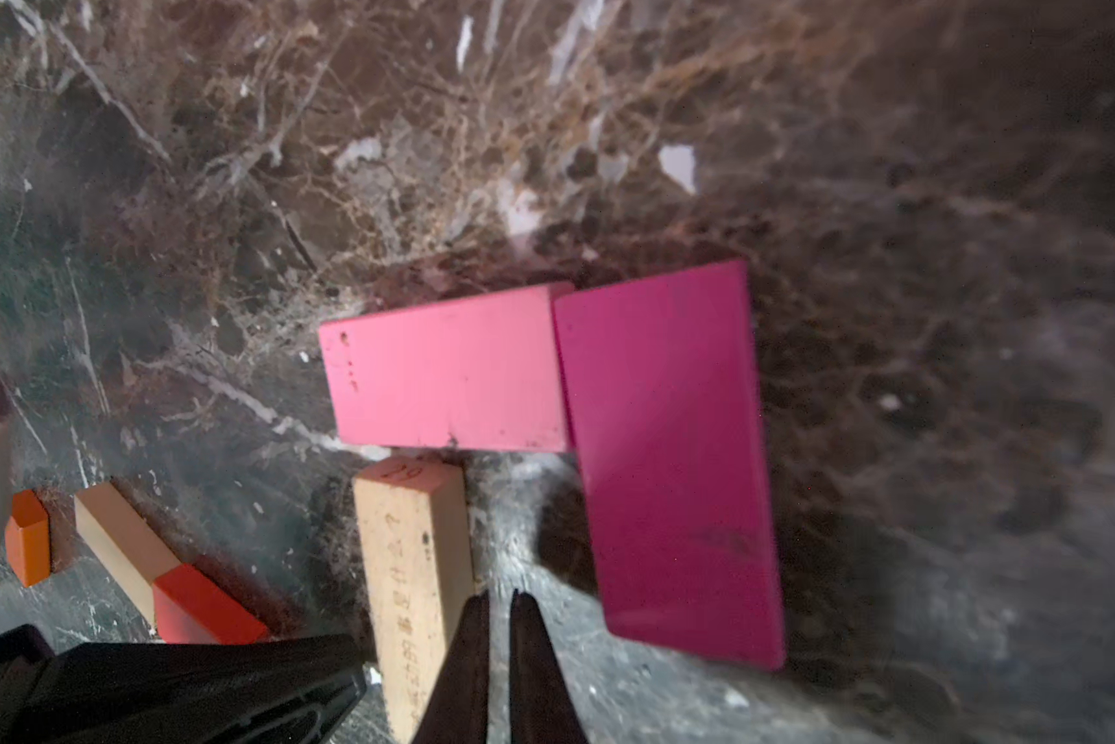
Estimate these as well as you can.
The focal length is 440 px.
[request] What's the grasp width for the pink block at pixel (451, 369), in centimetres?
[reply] About 2.8 cm.
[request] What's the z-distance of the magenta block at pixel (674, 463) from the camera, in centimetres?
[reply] About 7.0 cm.
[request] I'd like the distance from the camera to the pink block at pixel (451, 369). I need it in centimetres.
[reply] About 8.7 cm.
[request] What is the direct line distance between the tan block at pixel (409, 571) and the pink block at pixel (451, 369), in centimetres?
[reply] About 5.1 cm.
